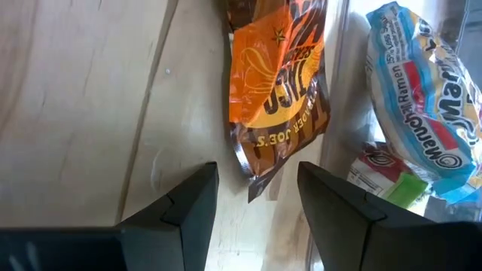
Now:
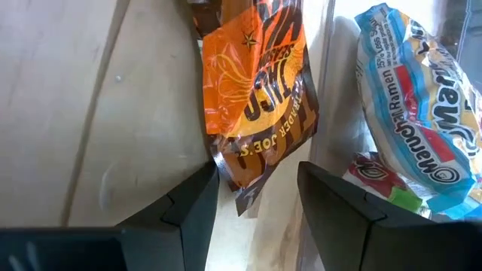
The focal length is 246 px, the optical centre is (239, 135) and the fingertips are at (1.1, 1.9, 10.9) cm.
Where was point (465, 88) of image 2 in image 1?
[467, 83]
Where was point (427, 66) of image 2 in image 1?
[433, 62]
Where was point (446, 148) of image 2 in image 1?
[450, 138]
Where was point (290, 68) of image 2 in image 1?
[307, 69]
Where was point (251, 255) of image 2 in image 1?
[270, 234]
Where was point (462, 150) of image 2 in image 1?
[464, 140]
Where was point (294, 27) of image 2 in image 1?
[316, 29]
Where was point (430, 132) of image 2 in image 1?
[436, 123]
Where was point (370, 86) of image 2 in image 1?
[379, 80]
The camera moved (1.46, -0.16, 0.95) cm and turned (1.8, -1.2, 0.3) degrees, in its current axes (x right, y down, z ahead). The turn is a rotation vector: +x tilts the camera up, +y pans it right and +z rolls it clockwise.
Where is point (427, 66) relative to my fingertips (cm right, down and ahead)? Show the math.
In image 1: (433, 62)
Lens distortion: small, but the point shifts too little to triangulate reliably
Estimated depth ~ 11.9 cm
Right of the camera = (x - centre x) * depth / focal length = (427 - 239) * 11.9 / 246 = 9.1 cm
Down from the camera = (y - centre y) * depth / focal length = (66 - 135) * 11.9 / 246 = -3.3 cm
Offset = (right, down, depth) - fingertips = (9.1, -3.3, 11.9) - (1.1, 1.9, 10.9) = (8.0, -5.2, 1.0) cm
Between the fingers? no
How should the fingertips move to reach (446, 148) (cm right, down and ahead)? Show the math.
In image 1: (450, 138)
Lens distortion: small, but the point shifts too little to triangulate reliably
Estimated depth ~ 10.4 cm
Right of the camera ~ 8.9 cm
Down from the camera ~ 0.6 cm
Offset = (right, down, depth) - fingertips = (8.9, 0.6, 10.4) - (1.1, 1.9, 10.9) = (7.8, -1.3, -0.5) cm
Between the fingers? no
